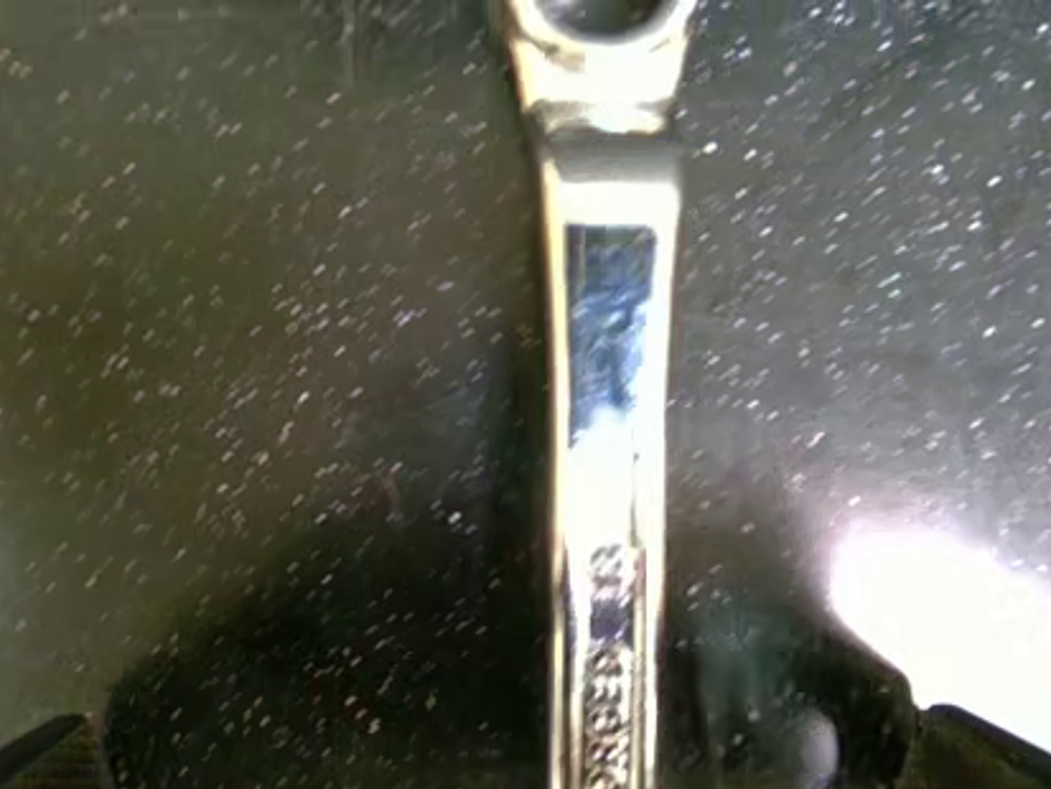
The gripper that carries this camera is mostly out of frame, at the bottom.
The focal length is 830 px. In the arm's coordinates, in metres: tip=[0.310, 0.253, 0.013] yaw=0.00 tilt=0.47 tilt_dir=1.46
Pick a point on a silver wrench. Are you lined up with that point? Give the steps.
Silver wrench: pixel (606, 512)
Spot straight below the gripper: (488, 754)
Error right in the image ≈ 0.013 m
Error up in the image ≈ 0.029 m
Image right, in the arm's axes = (cos(yaw), sin(yaw)) = (cos(0.00), sin(0.00)) = (1.000, 0.000)
Image up, in the arm's axes = (-sin(yaw), cos(yaw)) = (0.000, 1.000)
Move = error right · image right + error up · image up = 0.013 · (1.000, 0.000) + 0.029 · (0.000, 1.000) = (0.013, 0.029) m
Target = tip + move = (0.310, 0.253) + (0.013, 0.029) = (0.323, 0.282) m
Length of the move = √(0.013² + 0.029²) = 0.032 m
Lined up (within 0.02 m)? 0.032 ≥ 0.02, so no
